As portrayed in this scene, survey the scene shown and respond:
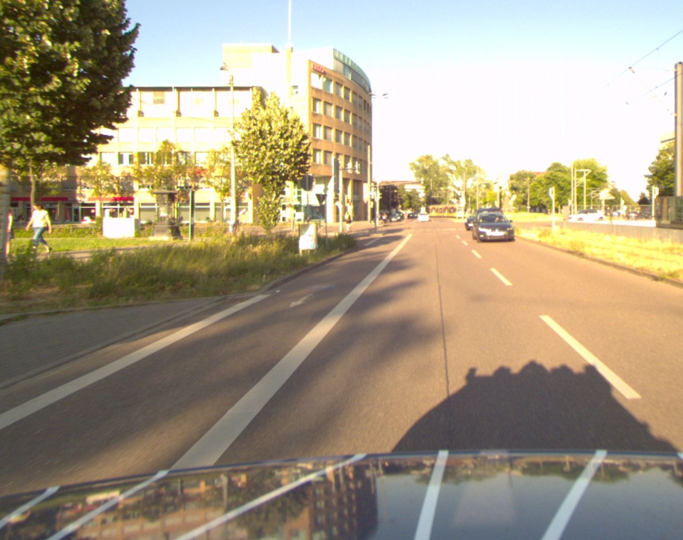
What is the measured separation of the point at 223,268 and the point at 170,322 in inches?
153

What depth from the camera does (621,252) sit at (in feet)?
48.8

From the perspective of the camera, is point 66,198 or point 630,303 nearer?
point 630,303

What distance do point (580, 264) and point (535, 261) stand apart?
1.57 meters

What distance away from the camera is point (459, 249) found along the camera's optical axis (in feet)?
64.1

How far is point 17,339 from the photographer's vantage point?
7.76m

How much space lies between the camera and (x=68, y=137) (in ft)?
32.7

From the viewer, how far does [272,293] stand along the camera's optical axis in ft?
35.3

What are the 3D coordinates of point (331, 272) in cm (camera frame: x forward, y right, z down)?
(1426, -10, 4)

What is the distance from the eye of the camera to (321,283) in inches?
474

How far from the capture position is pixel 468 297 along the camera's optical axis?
349 inches

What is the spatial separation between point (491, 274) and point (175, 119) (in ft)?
233

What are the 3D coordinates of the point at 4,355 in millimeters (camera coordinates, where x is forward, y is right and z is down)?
(6979, -3958, 975)

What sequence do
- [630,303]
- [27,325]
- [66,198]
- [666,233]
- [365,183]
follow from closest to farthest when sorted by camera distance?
1. [630,303]
2. [27,325]
3. [666,233]
4. [365,183]
5. [66,198]

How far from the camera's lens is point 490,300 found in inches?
335

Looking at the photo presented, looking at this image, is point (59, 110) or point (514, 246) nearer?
point (59, 110)

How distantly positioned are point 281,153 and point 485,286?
14.6 meters

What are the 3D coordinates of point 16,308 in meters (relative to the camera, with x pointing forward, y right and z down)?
(9.55, -5.31, 0.57)

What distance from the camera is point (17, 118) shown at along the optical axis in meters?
10.6

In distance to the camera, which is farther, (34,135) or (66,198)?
(66,198)

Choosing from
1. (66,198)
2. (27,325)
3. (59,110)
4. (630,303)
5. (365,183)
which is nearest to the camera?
(630,303)

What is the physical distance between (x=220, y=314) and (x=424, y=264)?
742 cm

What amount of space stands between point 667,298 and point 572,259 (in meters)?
6.56
